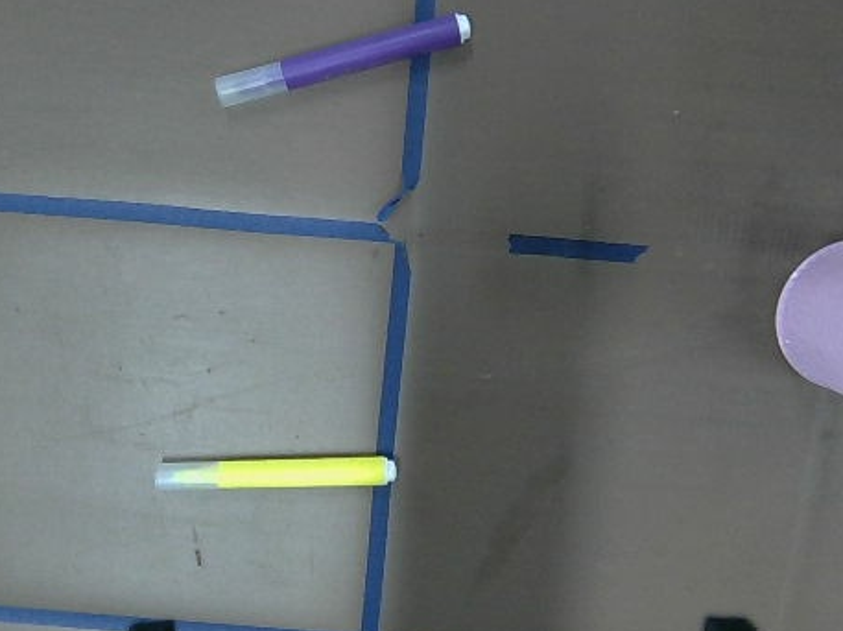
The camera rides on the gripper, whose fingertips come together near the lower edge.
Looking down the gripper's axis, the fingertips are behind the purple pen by 11.7 inches.
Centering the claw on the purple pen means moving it 1.2 inches left and 6.3 inches up.
